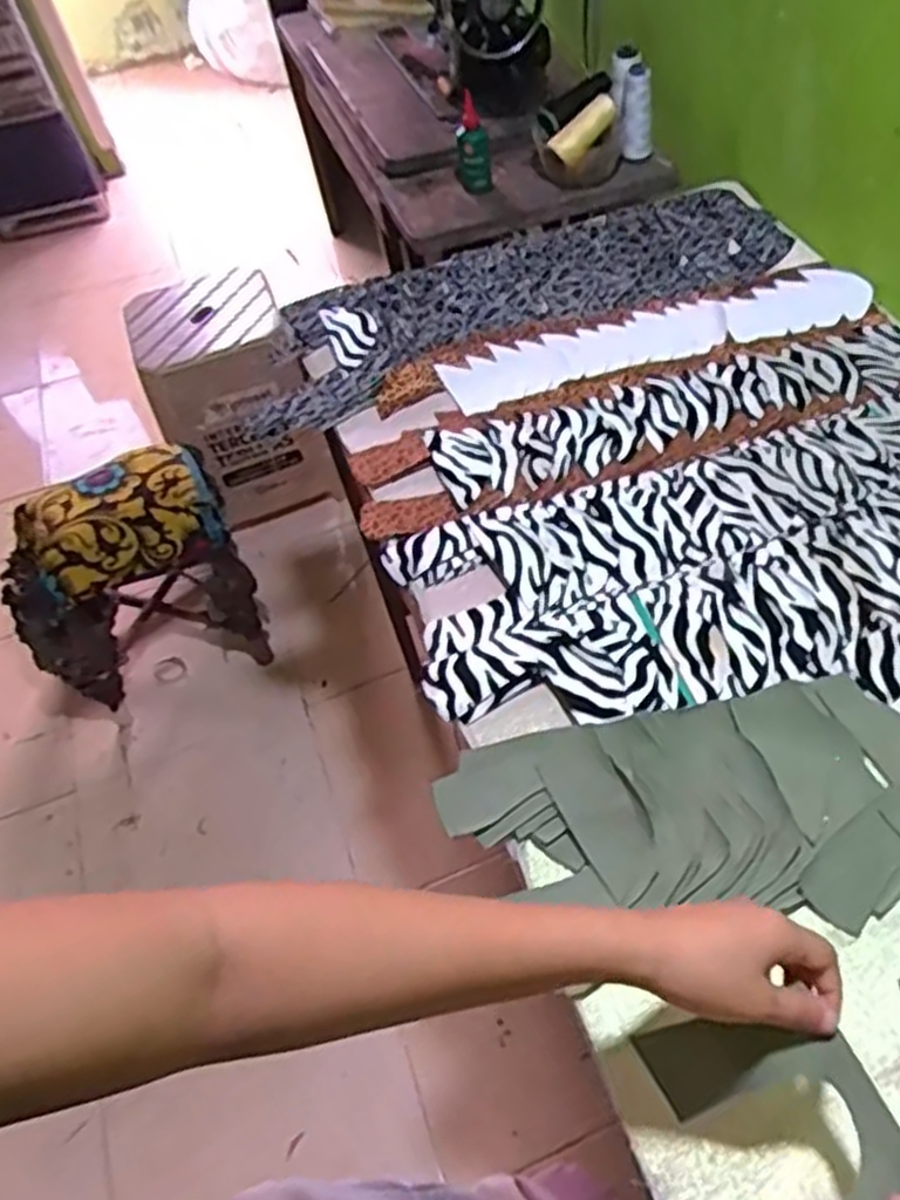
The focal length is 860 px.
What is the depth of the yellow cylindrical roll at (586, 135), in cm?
115.3
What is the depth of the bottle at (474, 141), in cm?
115.1
